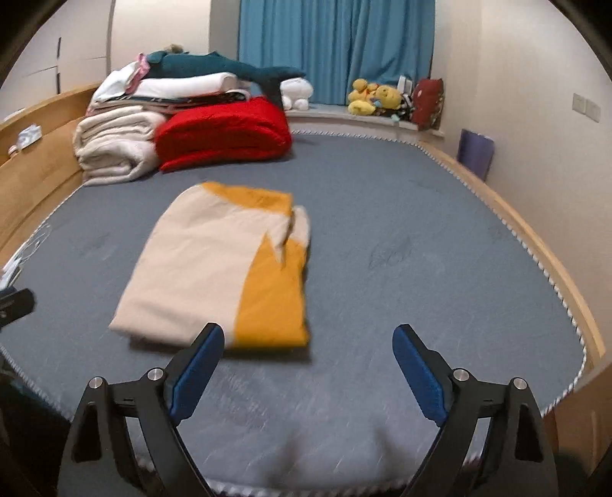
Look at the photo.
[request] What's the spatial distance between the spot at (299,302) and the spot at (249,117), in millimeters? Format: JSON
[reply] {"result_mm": 768}
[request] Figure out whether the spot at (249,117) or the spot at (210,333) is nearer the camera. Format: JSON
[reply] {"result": "spot at (210,333)"}
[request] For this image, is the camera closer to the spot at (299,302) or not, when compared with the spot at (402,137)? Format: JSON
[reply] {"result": true}
